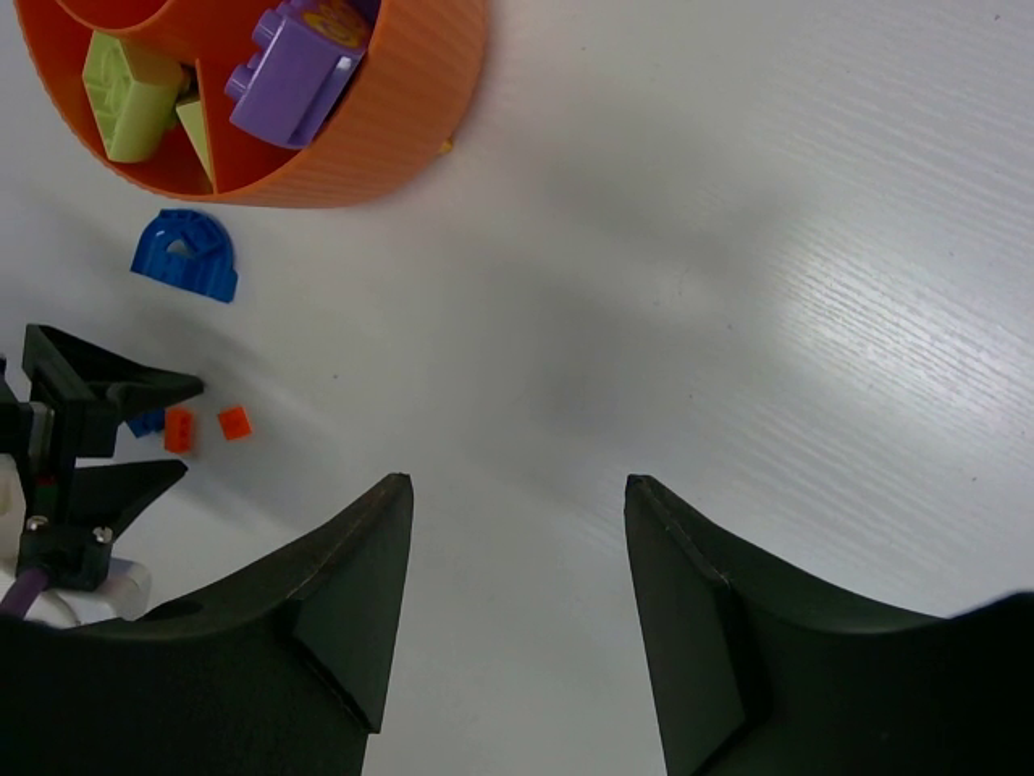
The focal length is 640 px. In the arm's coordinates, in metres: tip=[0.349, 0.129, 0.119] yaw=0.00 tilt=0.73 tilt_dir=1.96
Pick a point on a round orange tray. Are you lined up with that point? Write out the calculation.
Round orange tray: pixel (411, 89)
Spot straight below the gripper: (621, 390)
Offset right in the image ~ -0.057 m
Offset up in the image ~ 0.108 m
Image right, in the arm's axes = (cos(yaw), sin(yaw)) = (cos(0.00), sin(0.00)) = (1.000, 0.000)
Image up, in the arm's axes = (-sin(yaw), cos(yaw)) = (0.000, 1.000)
Move = offset right * image right + offset up * image up = -0.057 * (1.000, 0.000) + 0.108 * (0.000, 1.000) = (-0.057, 0.108) m
Target = tip + move = (0.349, 0.129) + (-0.057, 0.108) = (0.292, 0.237) m
Length of the move = sqrt((-0.057)**2 + 0.108**2) = 0.122 m
Lined up (within 0.02 m)? 0.122 >= 0.02, so no
